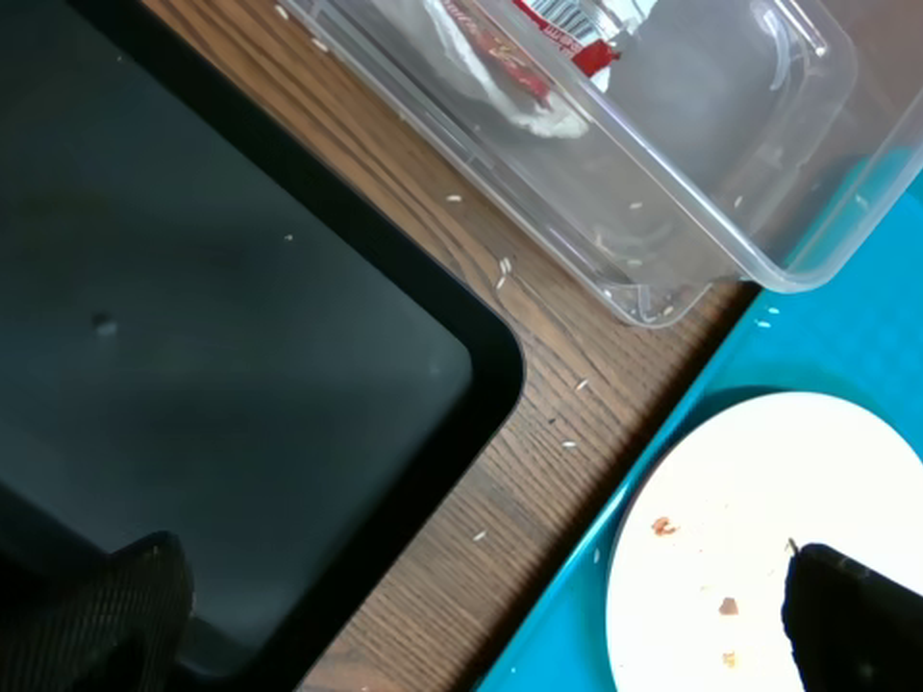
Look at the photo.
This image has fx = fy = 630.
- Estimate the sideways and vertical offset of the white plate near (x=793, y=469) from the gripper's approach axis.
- Right by 14.8 centimeters, down by 11.5 centimeters.
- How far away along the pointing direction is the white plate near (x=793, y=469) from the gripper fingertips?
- 17.6 centimeters.
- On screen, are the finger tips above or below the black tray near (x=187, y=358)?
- Below.
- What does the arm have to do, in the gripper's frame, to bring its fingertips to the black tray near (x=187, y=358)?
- Left by 11.6 centimeters, down by 3.6 centimeters, forward by 14.1 centimeters.
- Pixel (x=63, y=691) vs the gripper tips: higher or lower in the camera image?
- Lower.
